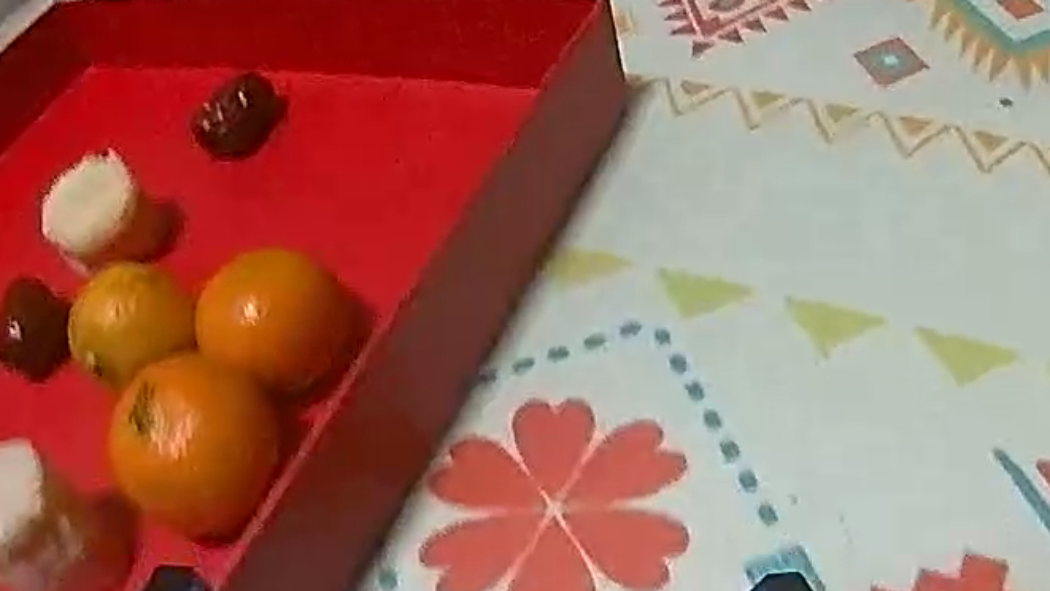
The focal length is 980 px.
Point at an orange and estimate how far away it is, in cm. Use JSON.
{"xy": [193, 426], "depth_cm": 18.2}
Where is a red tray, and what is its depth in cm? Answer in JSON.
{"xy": [440, 140], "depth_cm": 27.1}
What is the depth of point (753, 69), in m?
0.264
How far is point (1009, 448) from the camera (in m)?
0.169
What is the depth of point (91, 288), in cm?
21.5
